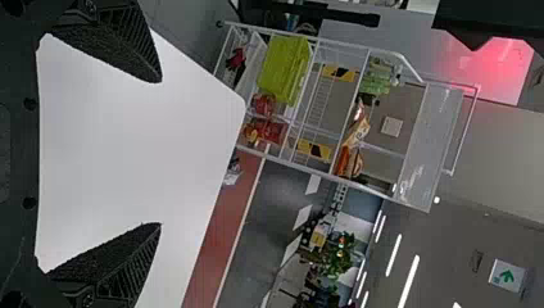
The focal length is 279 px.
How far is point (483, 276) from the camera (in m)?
3.156
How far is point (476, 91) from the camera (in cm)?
174.9
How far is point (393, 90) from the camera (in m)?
2.056
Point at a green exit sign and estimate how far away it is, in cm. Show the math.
Location: (506, 274)
Opposite edges: (503, 288), (511, 265)
Size in pixels = sqrt((511 - 503)**2 + (288 - 265)**2) = 24 px
Physical size ~ 22.0 cm
Distance = focal length * physical size / size in pixels = 279 * 22.0 / 24 = 255.8 cm
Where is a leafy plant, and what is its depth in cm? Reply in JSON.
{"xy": [339, 261], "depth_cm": 895.1}
